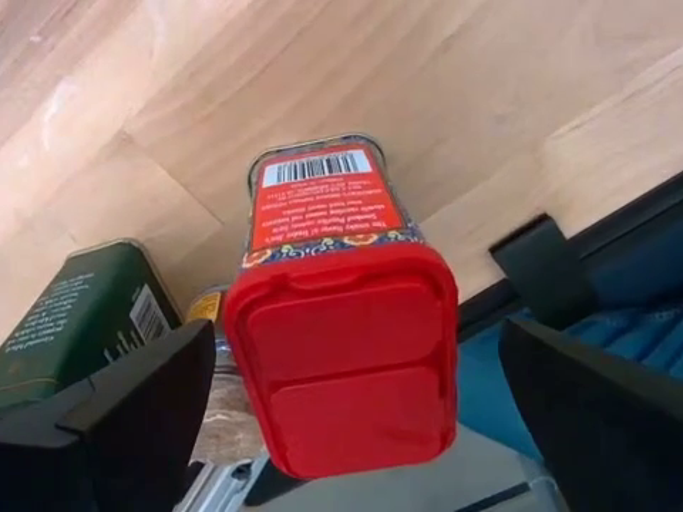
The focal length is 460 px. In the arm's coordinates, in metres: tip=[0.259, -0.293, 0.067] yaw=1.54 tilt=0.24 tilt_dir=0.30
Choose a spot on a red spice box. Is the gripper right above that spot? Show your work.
Red spice box: pixel (340, 300)
Where the gripper would land: (351, 341)
Error right in the picture: about -0.004 m
Error up in the picture: about 0.020 m
Picture right, in the arm's axes = (cos(yaw), sin(yaw)) = (cos(1.54), sin(1.54)) = (0.031, 1.000)
Picture up, in the arm's axes = (-sin(yaw), cos(yaw)) = (-1.000, 0.031)
Move = error right * picture right + error up * picture up = -0.004 * (0.031, 1.000) + 0.020 * (-1.000, 0.031) = (-0.020, -0.003) m
New position = tip + move = (0.259, -0.293) + (-0.020, -0.003) = (0.239, -0.296) m
Length of the move = sqrt((-0.020)^2 + (-0.003)^2) = 0.02022 m
Lined up (within 0.02 m)? 0.02022 >= 0.02, so no
